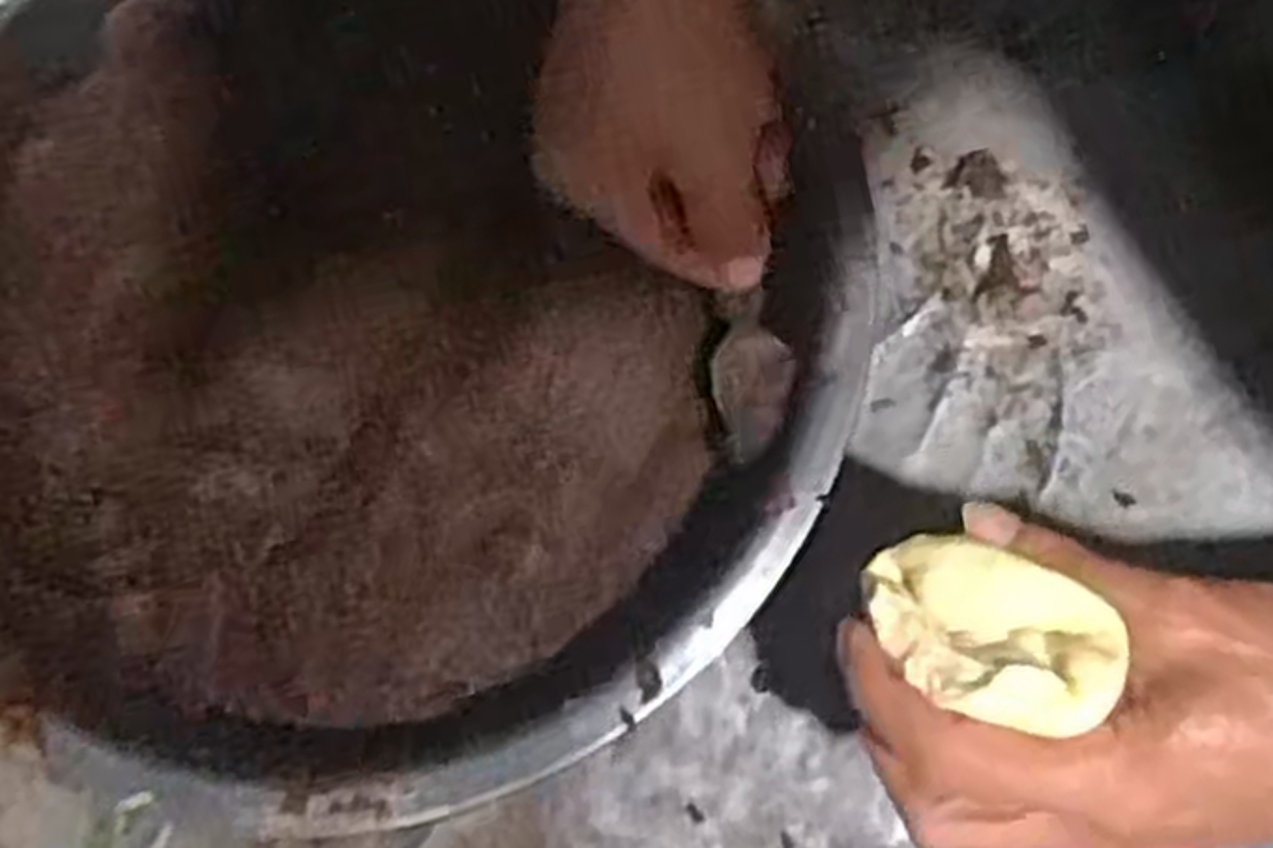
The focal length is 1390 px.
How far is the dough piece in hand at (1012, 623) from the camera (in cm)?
37.7
